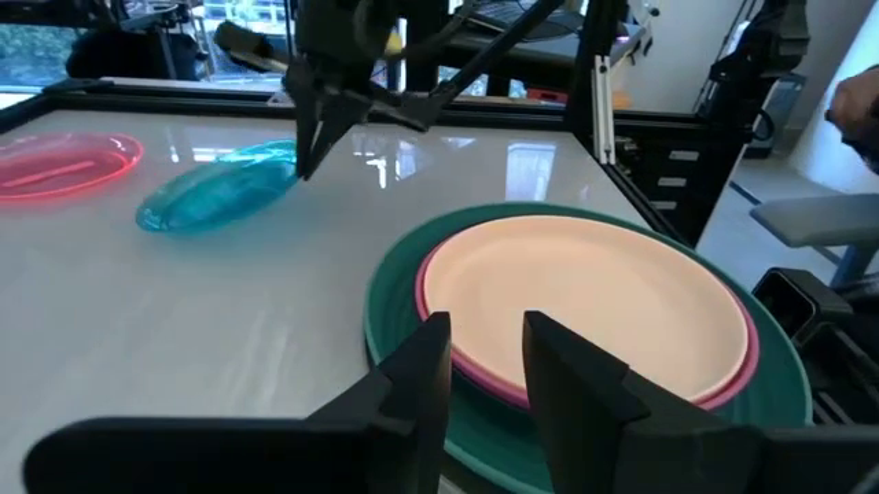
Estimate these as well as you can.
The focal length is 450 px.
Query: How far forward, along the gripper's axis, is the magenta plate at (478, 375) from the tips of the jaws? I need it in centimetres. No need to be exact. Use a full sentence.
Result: The along-axis distance from the fingertips to the magenta plate at (478, 375) works out to 8 centimetres.
